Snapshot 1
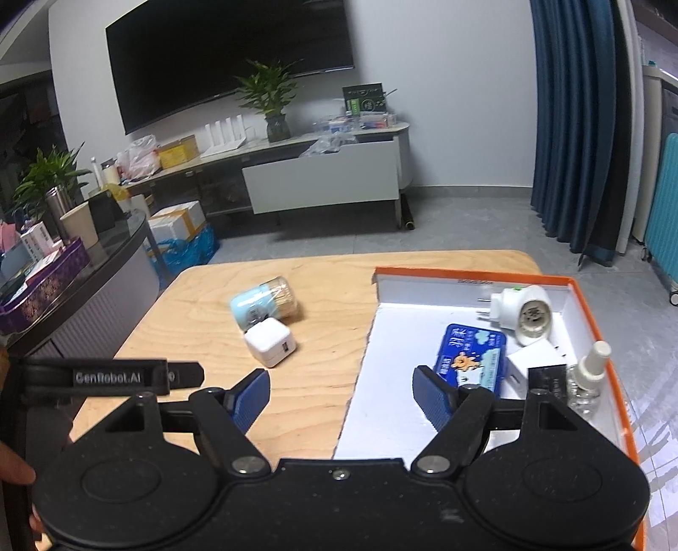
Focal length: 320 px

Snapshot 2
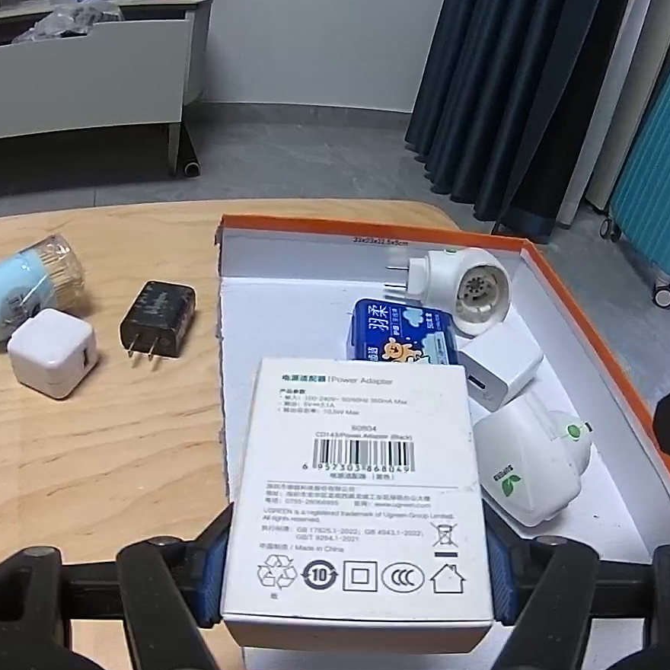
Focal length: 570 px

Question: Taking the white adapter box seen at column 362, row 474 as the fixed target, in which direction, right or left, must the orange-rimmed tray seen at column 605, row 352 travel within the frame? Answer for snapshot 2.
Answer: left

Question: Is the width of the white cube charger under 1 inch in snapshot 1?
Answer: no

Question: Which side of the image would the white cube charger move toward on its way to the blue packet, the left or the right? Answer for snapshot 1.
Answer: right

